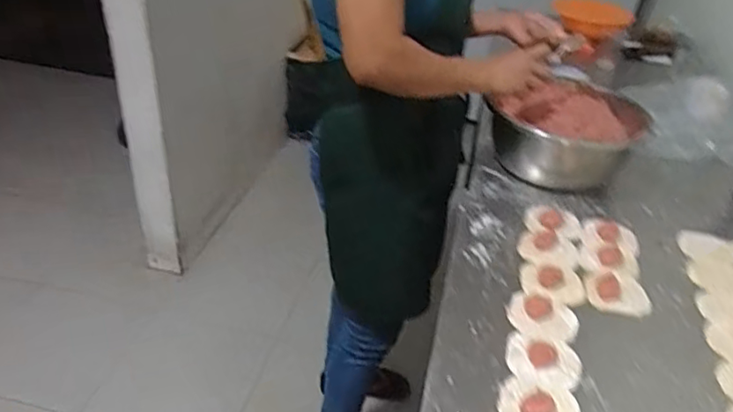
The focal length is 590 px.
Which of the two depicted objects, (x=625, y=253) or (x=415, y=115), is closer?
(x=625, y=253)

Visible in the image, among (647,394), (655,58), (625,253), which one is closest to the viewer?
(647,394)

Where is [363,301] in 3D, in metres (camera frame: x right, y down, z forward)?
(-0.006, 0.185, 1.150)

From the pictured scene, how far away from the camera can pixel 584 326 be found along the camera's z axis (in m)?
0.772

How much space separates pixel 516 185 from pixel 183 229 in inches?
54.15

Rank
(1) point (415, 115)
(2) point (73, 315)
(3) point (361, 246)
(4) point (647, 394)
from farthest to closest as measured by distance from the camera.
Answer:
(2) point (73, 315)
(3) point (361, 246)
(1) point (415, 115)
(4) point (647, 394)

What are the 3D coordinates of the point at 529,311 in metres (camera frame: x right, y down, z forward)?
(0.213, 0.137, 0.773)

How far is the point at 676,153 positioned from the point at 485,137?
1.523 ft

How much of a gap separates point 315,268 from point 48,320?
34.93 inches

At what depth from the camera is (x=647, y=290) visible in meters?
0.824

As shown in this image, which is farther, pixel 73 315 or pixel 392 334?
pixel 73 315

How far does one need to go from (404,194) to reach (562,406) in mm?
520

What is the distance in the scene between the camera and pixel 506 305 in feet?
2.553

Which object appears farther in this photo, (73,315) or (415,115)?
(73,315)

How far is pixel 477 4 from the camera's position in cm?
244.6

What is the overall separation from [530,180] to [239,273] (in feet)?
4.050

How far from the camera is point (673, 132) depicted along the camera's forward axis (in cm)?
123.8

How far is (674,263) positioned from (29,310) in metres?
1.899

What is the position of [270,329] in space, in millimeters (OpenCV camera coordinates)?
(-299, 384, 1841)

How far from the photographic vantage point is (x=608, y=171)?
39.80 inches

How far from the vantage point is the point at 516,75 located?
3.125ft

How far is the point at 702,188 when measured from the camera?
1098mm

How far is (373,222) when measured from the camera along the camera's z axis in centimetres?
109.8
